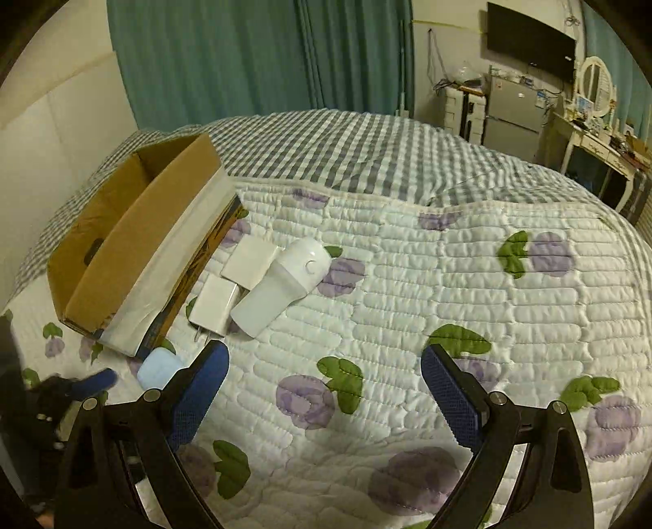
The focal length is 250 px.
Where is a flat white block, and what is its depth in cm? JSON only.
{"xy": [251, 263], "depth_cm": 23.7}
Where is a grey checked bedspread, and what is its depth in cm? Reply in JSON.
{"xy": [346, 143], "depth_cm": 33.6}
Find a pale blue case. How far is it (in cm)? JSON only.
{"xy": [160, 369], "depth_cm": 17.6}
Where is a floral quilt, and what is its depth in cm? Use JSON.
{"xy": [428, 293], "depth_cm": 19.6}
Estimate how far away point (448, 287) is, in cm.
18.9
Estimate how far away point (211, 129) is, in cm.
50.5
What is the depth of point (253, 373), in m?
0.191
